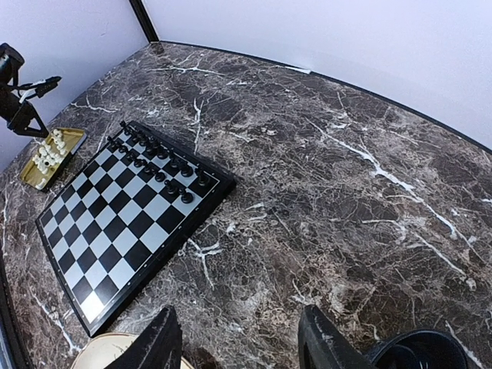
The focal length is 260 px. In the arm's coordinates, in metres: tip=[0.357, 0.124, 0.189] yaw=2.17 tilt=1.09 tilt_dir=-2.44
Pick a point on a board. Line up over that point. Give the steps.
Board: pixel (117, 222)
Where the gripper would land: (276, 339)
Gap right in the image ≈ -0.213 m
Gap up in the image ≈ 0.149 m
Image right, in the arm's axes = (cos(yaw), sin(yaw)) = (cos(2.17), sin(2.17)) = (-0.564, 0.826)
Image up, in the arm's axes = (-sin(yaw), cos(yaw)) = (-0.826, -0.564)
Move = gap right × image right + gap up × image up = -0.213 × (-0.564, 0.826) + 0.149 × (-0.826, -0.564) = (-0.003, -0.260) m
Goal = tip + move = (0.357, 0.124) + (-0.003, -0.260) = (0.354, -0.136) m
Length of the move = √((-0.003)² + (-0.260)²) = 0.260 m
Lined up already (within 0.02 m)? 0.260 ≥ 0.02, so no
